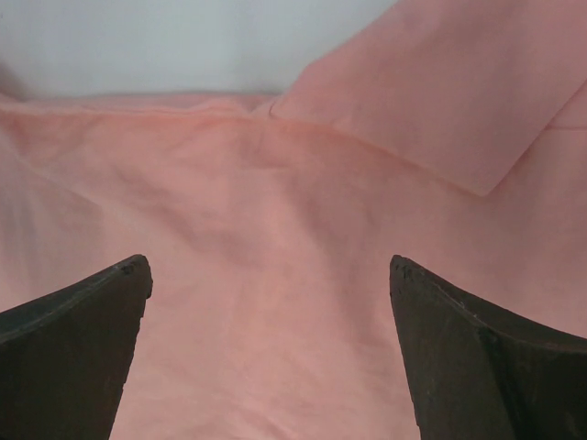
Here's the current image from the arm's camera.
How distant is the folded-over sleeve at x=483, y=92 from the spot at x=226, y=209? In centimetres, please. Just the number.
14.9
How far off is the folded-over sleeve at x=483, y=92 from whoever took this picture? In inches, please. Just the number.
6.6
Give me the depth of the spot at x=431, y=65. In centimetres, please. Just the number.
17.5
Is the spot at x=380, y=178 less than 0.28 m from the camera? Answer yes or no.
Yes
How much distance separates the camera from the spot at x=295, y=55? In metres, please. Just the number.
0.203
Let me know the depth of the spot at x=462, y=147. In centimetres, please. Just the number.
17.4
